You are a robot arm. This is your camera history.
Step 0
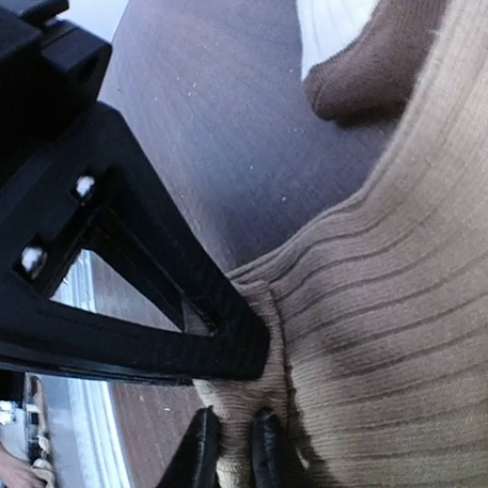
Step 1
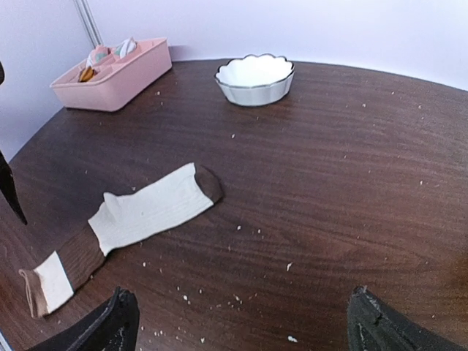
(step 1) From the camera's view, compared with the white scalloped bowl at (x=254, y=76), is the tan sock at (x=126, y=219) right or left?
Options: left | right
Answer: left
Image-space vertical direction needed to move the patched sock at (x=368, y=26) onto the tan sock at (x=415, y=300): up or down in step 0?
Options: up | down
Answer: down
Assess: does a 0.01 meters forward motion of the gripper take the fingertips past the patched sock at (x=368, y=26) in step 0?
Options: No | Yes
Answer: No
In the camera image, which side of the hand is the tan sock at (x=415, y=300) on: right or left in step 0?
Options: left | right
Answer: right
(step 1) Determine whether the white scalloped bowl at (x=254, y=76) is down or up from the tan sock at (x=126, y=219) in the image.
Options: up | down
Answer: up
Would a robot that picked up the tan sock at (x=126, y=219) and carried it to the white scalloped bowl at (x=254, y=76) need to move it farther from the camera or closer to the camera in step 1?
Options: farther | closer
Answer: farther
